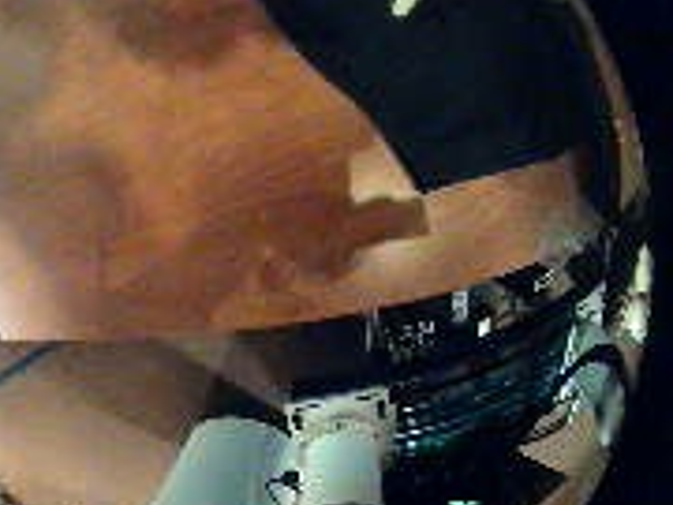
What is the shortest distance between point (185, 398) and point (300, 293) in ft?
3.899

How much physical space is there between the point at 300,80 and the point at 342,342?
965mm

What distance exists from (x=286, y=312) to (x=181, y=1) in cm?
31.4

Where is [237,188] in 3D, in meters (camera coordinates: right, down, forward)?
(-0.080, -0.056, 0.233)

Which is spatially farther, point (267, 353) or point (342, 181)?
point (267, 353)

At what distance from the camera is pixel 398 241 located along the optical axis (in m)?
0.265

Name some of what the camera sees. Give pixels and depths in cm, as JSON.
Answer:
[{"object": "wooden worktop", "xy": [136, 129], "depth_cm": 20.4}]

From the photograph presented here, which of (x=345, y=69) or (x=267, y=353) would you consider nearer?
(x=345, y=69)

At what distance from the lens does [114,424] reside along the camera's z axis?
3.544 feet

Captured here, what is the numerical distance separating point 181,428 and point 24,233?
4.363 ft

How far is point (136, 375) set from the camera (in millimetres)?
1024

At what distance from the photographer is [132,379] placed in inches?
40.42

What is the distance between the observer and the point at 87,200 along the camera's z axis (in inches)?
8.17

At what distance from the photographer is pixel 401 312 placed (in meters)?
0.491

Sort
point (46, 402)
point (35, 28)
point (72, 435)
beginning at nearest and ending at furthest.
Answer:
point (35, 28) < point (46, 402) < point (72, 435)

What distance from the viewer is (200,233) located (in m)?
0.236

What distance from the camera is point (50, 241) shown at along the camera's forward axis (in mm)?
207

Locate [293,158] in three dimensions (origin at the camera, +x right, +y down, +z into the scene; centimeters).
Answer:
(-3.1, -7.7, 23.6)
